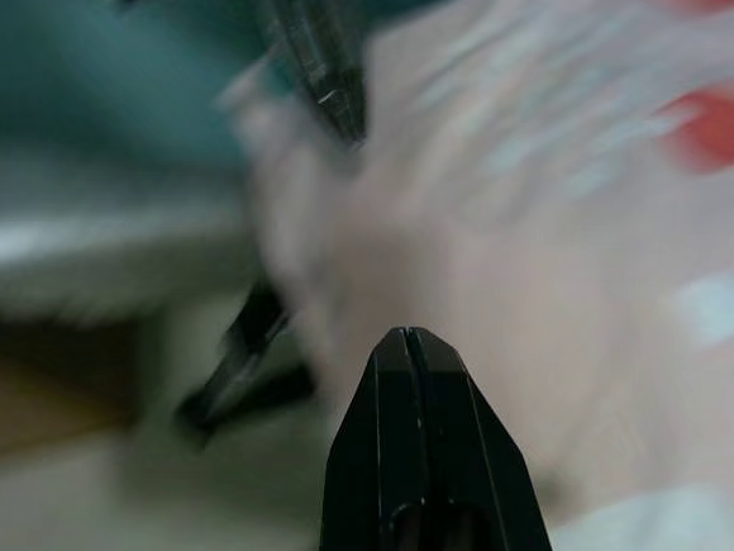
[request] Is point 130,438 farther from the camera than point 428,341, or is it the other way around? Use a full sentence.
[reply] Ranking point 130,438 and point 428,341 by depth, the farther comes out as point 130,438.
[request] Which object, point 115,356 or point 460,503, has more distance to the camera? Use a full sentence.
[reply] Ranking point 115,356 and point 460,503 by depth, the farther comes out as point 115,356.
[request] what's the gap in depth from point 501,436 to point 42,426
Use a full sentence.
[reply] The range offset of point 42,426 beyond point 501,436 is 750 millimeters.
